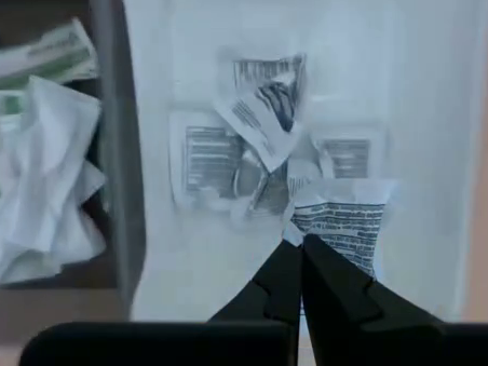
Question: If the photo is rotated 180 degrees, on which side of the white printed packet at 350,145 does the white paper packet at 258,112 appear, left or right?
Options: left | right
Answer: right

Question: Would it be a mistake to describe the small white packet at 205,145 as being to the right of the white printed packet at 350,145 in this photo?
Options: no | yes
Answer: yes

